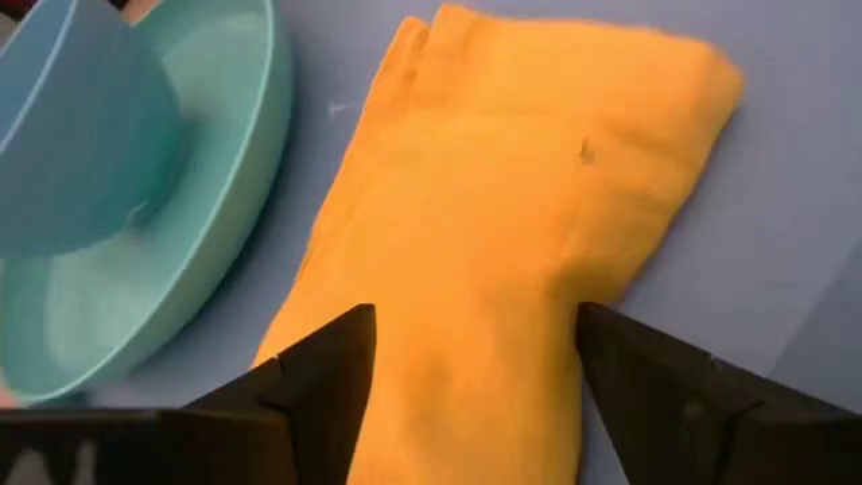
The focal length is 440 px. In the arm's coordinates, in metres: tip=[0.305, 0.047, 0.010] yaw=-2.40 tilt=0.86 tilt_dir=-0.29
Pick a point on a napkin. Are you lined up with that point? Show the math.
Napkin: at (543, 121)
Where the gripper would land if lowered vertically: (502, 328)
Error right in the picture ≈ 0.018 m
Error up in the picture ≈ 0.062 m
Picture right, in the arm's axes = (cos(yaw), sin(yaw)) = (cos(-2.40), sin(-2.40)) = (-0.737, -0.675)
Picture up, in the arm's axes = (-sin(yaw), cos(yaw)) = (0.675, -0.737)
Move = error right × picture right + error up × picture up = 0.018 × (-0.737, -0.675) + 0.062 × (0.675, -0.737) = (0.029, -0.058) m
Target = tip + move = (0.305, 0.047) + (0.029, -0.058) = (0.334, -0.011) m
Distance to move = √(0.029² + (-0.058)²) = 0.065 m
Lined up (within 0.02 m)? 0.065 ≥ 0.02, so no
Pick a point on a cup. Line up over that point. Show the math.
Cup: at (90, 121)
Where the gripper would land if lowered vertically: (502, 328)
Error right in the picture ≈ -0.170 m
Error up in the picture ≈ 0.099 m
Picture right, in the arm's axes = (cos(yaw), sin(yaw)) = (cos(-2.40), sin(-2.40)) = (-0.737, -0.675)
Picture up, in the arm's axes = (-sin(yaw), cos(yaw)) = (0.675, -0.737)
Move = error right × picture right + error up × picture up = -0.170 × (-0.737, -0.675) + 0.099 × (0.675, -0.737) = (0.192, 0.042) m
Target = tip + move = (0.305, 0.047) + (0.192, 0.042) = (0.497, 0.089) m
Distance to move = √(0.192² + 0.042²) = 0.197 m
Lined up before moving (within 0.02 m)? 0.197 ≥ 0.02, so no
